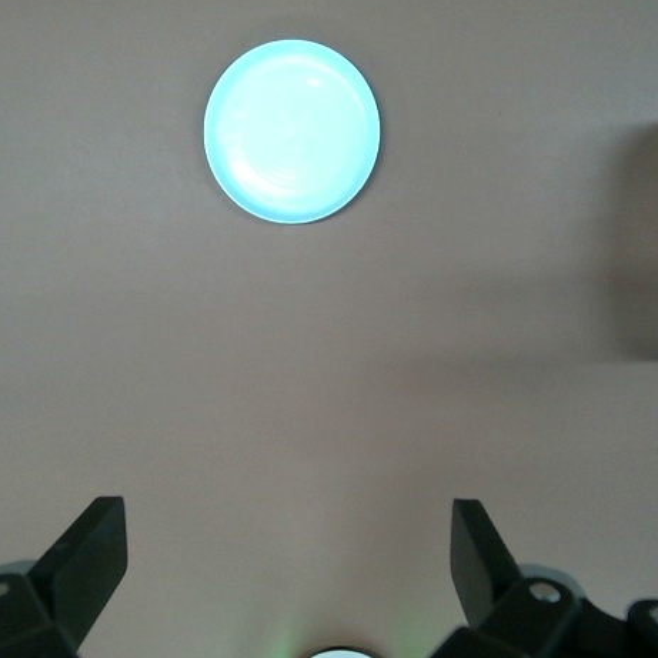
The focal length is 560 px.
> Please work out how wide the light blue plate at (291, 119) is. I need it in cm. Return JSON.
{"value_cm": 18.4}
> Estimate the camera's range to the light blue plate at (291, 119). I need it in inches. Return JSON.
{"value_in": 23.1}
